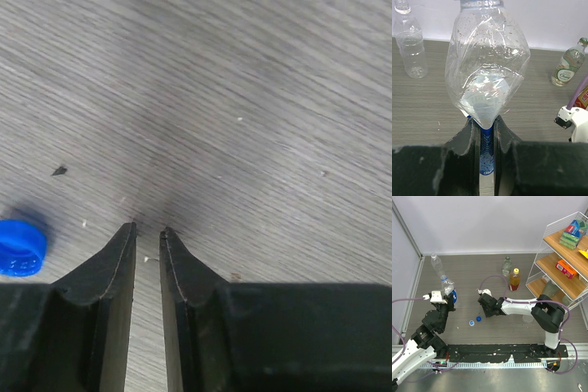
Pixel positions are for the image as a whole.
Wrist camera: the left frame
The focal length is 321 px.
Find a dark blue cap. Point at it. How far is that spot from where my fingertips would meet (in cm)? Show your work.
Where the fingertips would meet: pixel (146, 234), depth: about 14.9 cm
Dark blue cap: pixel (11, 247), depth: about 15.0 cm
Forward = object depth - fingertip depth = 15.0 - 14.9 = 0.1 cm
Right of the fingertips: about -6.4 cm
Down from the fingertips: about 0.7 cm
Distance = sqrt(forward^2 + right^2 + down^2) = sqrt(0.1^2 + (-6.4)^2 + 0.7^2) = 6.4 cm
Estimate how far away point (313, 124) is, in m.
0.128
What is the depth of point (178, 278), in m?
0.086
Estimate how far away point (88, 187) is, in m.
0.148
